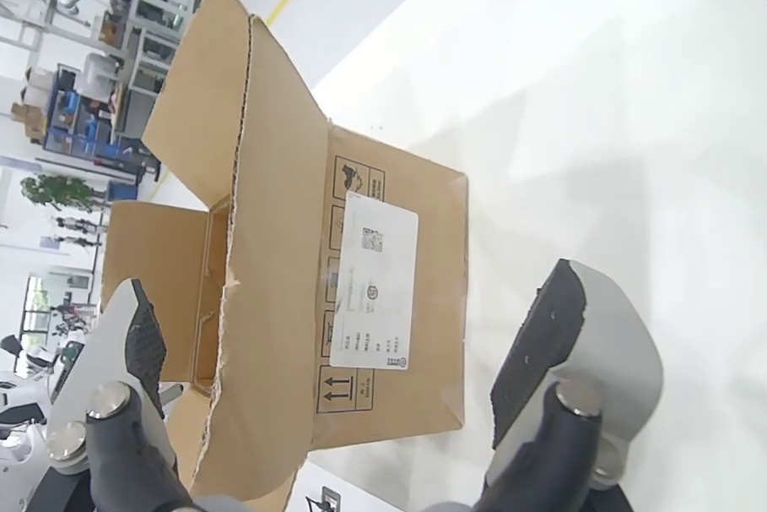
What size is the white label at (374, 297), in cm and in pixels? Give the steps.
Physical size ≈ 12.6 cm
Edge pixels: (368, 368), (384, 203)
Size in pixels = sqrt((384 - 368)^2 + (368 - 203)^2) = 166 px
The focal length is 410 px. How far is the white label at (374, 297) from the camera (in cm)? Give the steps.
Distance = focal length * physical size / size in pixels = 410 * 12.6 / 166 = 31.1 cm
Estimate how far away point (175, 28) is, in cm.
436.8
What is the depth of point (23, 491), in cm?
46.3
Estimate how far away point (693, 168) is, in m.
0.23
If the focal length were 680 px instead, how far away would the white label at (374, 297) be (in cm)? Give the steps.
Distance = focal length * physical size / size in pixels = 680 * 12.6 / 166 = 51.6 cm
